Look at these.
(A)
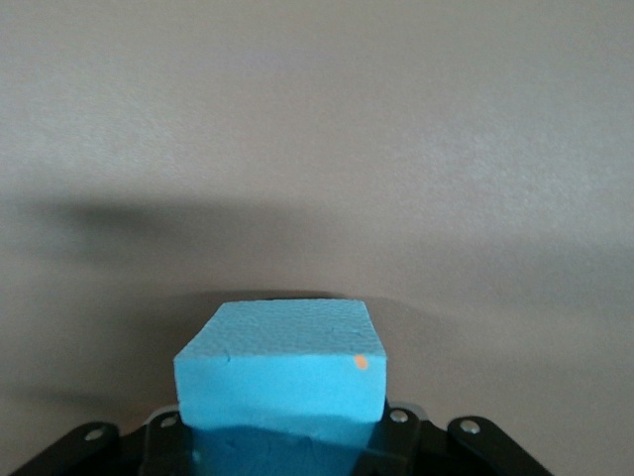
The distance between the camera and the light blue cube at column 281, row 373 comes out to 10.1 cm.
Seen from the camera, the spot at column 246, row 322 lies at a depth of 13.1 cm.
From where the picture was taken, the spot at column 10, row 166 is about 18.7 cm away.
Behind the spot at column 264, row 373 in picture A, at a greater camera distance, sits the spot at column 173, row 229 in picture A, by 8.4 cm.
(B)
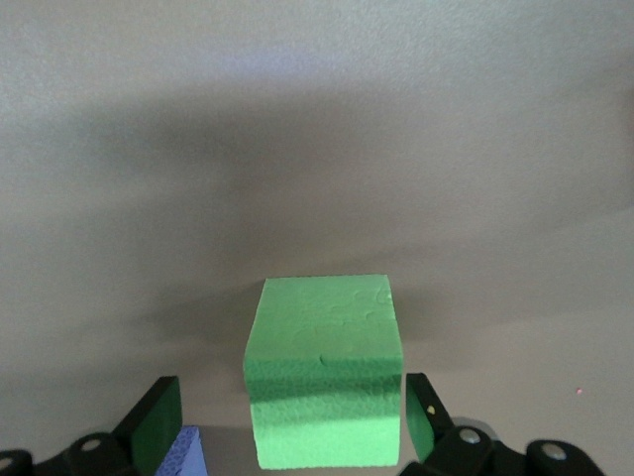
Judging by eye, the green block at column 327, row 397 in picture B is 14.0 cm from the camera.
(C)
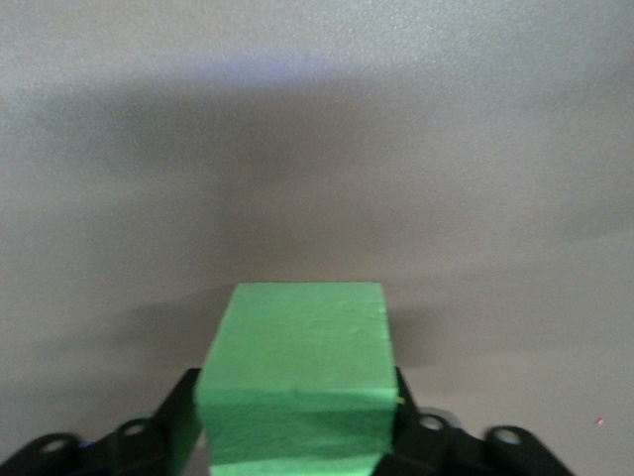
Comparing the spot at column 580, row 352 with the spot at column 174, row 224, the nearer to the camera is the spot at column 174, row 224.
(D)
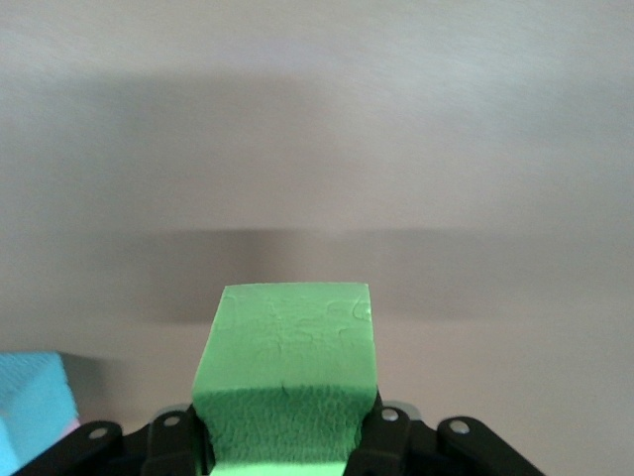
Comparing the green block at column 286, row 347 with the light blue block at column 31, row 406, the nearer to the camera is the green block.
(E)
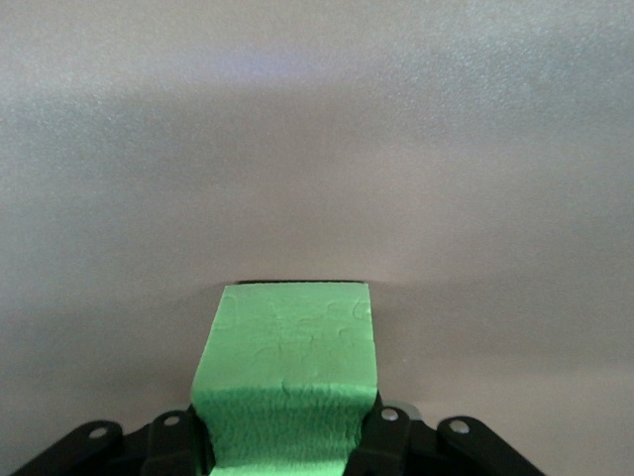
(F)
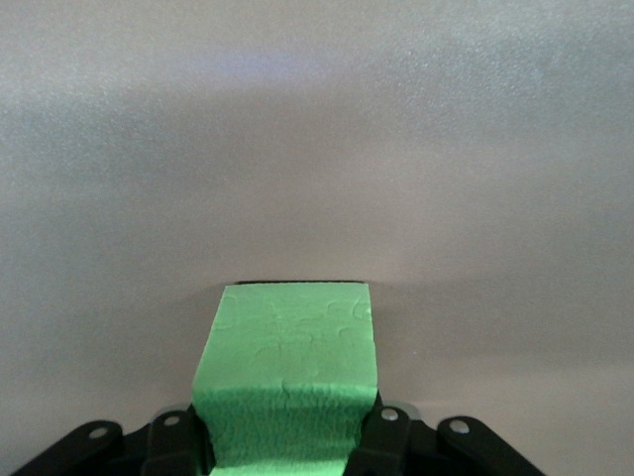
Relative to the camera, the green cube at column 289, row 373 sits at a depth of 11.3 cm.
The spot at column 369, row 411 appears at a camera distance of 11.7 cm.
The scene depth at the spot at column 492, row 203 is 15.4 cm.
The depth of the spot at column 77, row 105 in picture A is 18.2 cm.
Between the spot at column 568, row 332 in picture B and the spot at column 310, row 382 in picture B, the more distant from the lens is the spot at column 568, row 332 in picture B.
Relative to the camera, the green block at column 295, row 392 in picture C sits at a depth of 10.7 cm.
